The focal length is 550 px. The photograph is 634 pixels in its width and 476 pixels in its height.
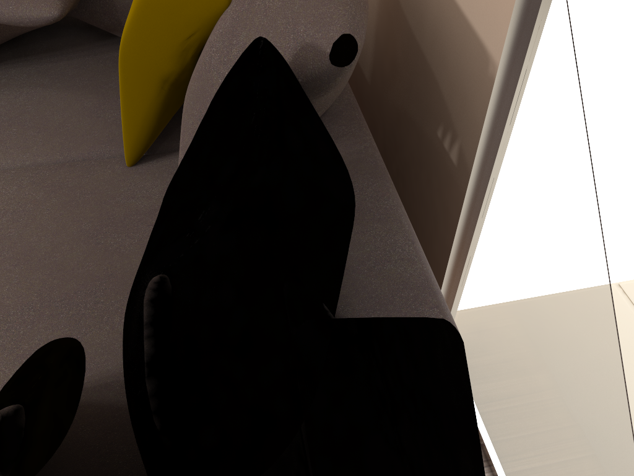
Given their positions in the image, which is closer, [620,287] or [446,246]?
[446,246]

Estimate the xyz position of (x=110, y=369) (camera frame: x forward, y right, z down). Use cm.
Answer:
(103, -39, 24)

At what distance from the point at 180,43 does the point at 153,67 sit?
11 cm

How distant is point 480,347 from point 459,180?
0.44 m

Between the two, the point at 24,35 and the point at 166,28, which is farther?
the point at 24,35

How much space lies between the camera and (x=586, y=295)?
3.06 feet

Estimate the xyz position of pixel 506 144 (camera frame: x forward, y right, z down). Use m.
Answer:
(1.12, 0.39, -0.19)

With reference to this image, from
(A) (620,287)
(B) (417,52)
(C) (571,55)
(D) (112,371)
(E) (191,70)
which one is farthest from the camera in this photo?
(A) (620,287)

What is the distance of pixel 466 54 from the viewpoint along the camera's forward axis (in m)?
1.15

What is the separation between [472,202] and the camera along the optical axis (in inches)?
50.9

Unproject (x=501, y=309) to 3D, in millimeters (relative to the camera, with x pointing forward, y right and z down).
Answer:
(1266, 425, 165)

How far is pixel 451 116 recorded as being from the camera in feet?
4.20

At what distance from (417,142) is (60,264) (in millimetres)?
963

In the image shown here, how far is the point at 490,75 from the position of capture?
106cm

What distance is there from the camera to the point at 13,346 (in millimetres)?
1044

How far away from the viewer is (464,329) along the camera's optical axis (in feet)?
4.97

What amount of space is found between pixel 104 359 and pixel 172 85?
2.23 ft

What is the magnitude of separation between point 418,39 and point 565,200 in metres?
0.66

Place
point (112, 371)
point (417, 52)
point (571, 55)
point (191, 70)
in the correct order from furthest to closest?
point (417, 52) → point (191, 70) → point (112, 371) → point (571, 55)

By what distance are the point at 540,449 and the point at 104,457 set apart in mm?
878

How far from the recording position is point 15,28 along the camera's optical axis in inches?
60.4

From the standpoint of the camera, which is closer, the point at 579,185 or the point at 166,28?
the point at 579,185

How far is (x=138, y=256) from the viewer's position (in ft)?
4.00
